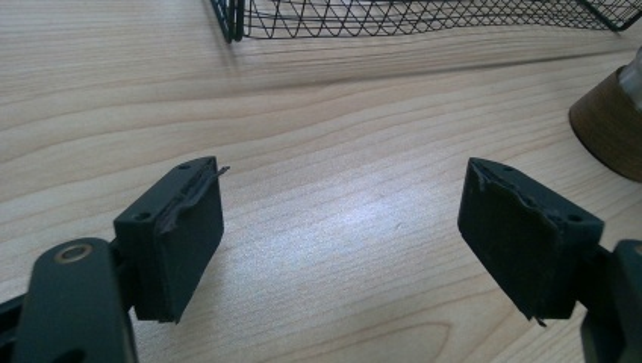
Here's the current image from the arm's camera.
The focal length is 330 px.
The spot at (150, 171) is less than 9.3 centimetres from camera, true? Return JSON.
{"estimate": false}

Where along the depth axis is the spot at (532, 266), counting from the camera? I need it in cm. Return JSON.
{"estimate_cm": 7.6}

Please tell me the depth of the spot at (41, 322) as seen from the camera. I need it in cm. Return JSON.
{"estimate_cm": 4.9}

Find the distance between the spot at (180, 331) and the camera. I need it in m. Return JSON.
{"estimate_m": 0.102}

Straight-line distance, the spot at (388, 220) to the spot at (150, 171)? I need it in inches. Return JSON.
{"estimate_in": 3.8}

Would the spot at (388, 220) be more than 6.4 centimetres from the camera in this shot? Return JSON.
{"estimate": true}

